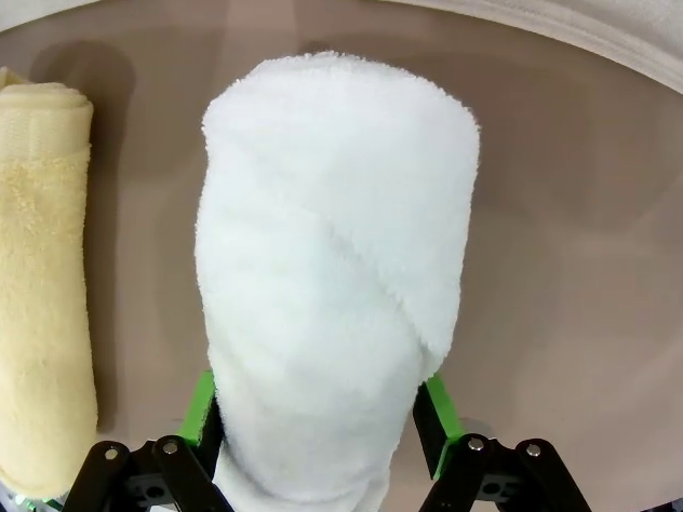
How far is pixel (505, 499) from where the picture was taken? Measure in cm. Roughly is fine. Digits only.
9
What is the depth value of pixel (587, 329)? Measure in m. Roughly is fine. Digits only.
0.17
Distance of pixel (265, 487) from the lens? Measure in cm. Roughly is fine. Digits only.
11
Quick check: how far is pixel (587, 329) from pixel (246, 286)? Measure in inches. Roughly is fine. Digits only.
7
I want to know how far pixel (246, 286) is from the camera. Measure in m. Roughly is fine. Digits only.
0.09
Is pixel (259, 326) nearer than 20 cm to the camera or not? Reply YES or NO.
YES
